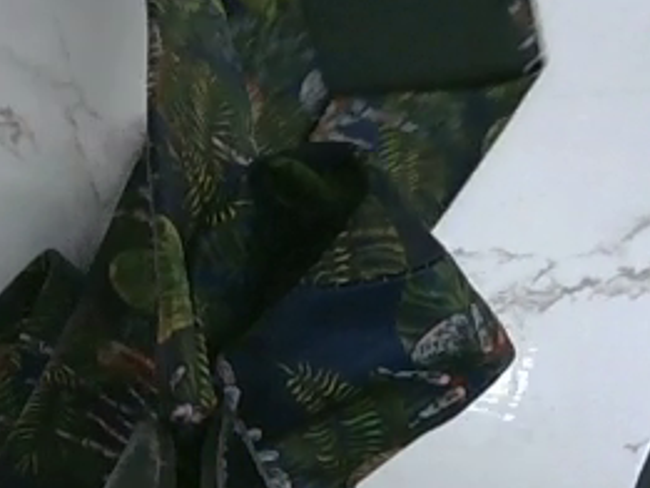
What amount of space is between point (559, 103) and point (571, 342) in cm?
6.6

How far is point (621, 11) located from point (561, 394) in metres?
0.105

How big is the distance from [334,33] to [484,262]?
0.074 meters

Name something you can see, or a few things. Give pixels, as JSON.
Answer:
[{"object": "tie", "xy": [265, 250]}]

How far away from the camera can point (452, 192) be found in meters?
0.263

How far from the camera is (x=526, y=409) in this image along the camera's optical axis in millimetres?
284

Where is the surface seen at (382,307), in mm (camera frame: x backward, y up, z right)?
(-174, -11, 10)

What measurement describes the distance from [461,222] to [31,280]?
11.5cm

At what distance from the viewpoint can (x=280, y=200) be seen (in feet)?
0.616

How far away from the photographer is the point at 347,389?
0.172 meters

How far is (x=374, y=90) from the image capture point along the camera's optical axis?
255mm

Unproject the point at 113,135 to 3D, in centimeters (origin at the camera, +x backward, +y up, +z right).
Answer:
(-24.7, 2.8, -5.4)

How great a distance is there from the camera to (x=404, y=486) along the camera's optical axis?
0.282m

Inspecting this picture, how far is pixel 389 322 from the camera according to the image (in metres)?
0.174

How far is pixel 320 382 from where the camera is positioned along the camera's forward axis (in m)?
0.171
